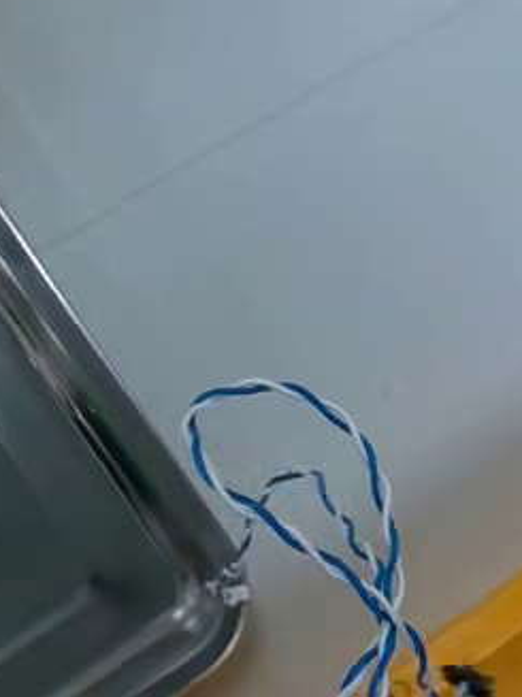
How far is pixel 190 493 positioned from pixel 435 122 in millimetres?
214

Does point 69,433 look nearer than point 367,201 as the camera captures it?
Yes

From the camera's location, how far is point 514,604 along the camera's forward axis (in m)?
0.304

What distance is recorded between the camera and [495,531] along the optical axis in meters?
0.374

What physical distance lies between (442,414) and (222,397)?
0.101m

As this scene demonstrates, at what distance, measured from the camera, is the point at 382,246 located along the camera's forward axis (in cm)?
40.1

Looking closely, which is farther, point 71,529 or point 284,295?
point 284,295

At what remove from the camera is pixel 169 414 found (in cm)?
38.1

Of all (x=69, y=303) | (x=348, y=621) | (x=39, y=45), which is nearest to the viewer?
(x=348, y=621)

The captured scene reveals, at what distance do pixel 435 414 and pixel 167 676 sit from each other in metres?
0.166

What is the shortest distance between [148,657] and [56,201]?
207 millimetres

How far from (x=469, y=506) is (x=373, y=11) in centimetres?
24.2

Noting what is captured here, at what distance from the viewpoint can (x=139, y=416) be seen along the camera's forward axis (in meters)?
0.348

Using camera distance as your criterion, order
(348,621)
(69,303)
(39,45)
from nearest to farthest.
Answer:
(348,621), (69,303), (39,45)

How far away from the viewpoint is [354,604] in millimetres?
366

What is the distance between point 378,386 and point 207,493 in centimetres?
9.2

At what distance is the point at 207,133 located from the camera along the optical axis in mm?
410

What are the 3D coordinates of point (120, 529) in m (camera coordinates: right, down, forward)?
(-0.061, 0.080, 0.369)

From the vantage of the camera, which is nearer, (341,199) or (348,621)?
(348,621)

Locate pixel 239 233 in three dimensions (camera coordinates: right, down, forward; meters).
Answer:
(-0.009, -0.052, 0.400)

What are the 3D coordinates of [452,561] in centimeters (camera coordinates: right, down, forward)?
(8.7, 9.7, 37.0)

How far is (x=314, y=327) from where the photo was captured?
0.392 m

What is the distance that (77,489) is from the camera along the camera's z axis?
1.220ft
